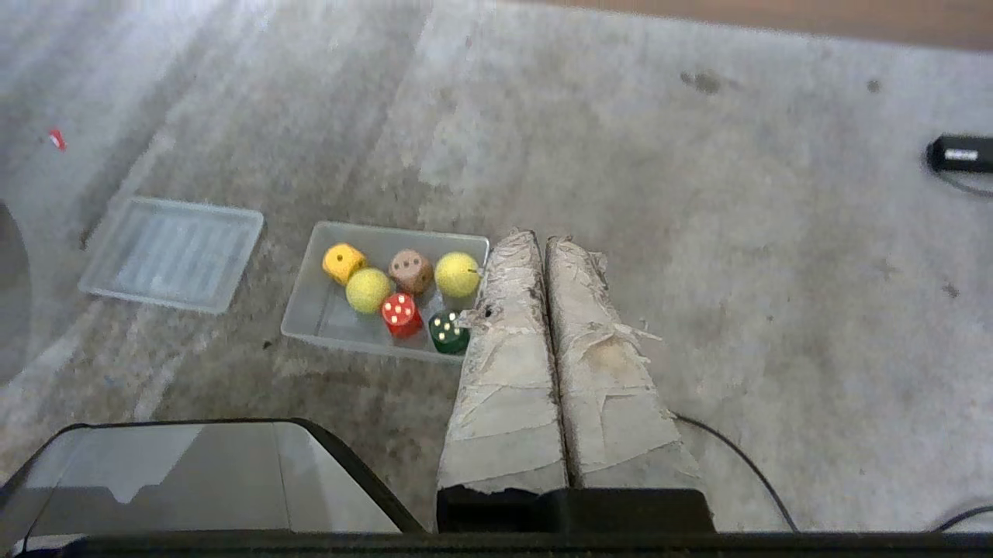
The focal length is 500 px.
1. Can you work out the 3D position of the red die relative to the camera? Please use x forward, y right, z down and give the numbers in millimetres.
(702, -136, 47)
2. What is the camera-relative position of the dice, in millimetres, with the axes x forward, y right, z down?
(728, -126, -16)
